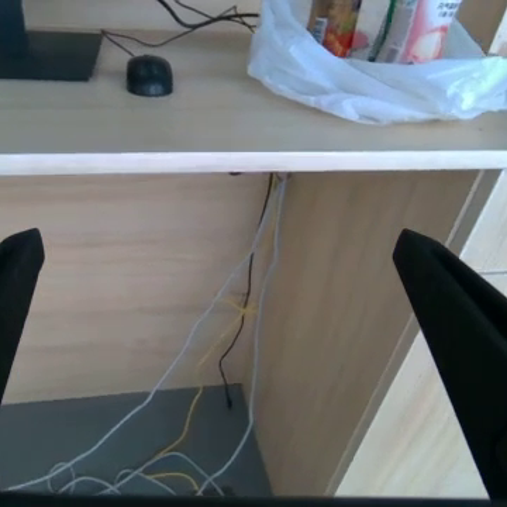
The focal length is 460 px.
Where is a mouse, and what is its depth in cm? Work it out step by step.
Location: (149, 71)
Edges: (127, 76), (172, 76)
Span in pixels = 172 − 127 = 45 px
True span ≈ 4.7 cm
Distance = focal length × true span / span in pixels = 460 × 4.7 / 45 = 48.0 cm
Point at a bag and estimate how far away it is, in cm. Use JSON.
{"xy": [465, 85], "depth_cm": 37.4}
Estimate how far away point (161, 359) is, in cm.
116.8
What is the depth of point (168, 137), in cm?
37.9
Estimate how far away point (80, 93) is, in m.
0.46
